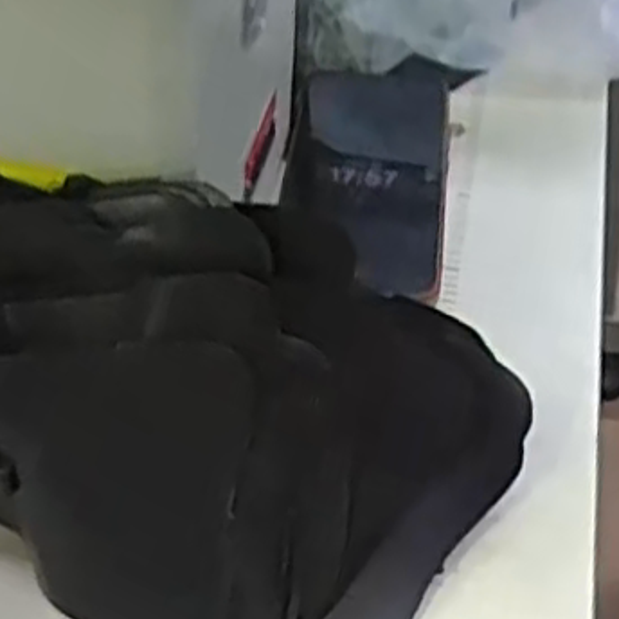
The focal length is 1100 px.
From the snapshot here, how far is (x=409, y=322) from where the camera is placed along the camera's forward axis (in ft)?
1.254

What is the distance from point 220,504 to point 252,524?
1.3 cm

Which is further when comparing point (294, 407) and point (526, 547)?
point (526, 547)

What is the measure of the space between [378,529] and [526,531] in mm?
65

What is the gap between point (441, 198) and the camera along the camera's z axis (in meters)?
0.518

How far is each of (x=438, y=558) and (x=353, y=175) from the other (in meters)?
0.208

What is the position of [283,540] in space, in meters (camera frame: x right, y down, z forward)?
(-0.009, 0.076, 0.362)

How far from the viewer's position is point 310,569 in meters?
0.365

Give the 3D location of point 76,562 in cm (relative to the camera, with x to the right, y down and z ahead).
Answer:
(-7.7, 8.3, 36.4)

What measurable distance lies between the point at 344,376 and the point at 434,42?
0.883 feet

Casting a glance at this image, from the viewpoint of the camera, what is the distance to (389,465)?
1.211 feet

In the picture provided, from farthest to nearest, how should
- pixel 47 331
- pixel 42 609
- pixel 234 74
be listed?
1. pixel 234 74
2. pixel 42 609
3. pixel 47 331

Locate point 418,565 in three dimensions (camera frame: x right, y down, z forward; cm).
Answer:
(3.7, 8.7, 37.2)

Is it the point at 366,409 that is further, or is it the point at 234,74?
the point at 234,74

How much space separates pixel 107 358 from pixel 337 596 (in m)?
0.111

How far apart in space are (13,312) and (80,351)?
0.078 ft

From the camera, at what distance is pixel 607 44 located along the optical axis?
1.807ft

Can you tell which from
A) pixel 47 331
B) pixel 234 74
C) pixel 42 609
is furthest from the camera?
pixel 234 74

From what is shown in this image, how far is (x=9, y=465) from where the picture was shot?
35.4 centimetres

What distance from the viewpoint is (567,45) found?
1.805 feet

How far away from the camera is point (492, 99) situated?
0.572m

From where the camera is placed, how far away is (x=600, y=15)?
53.6cm

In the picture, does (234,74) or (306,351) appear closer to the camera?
(306,351)
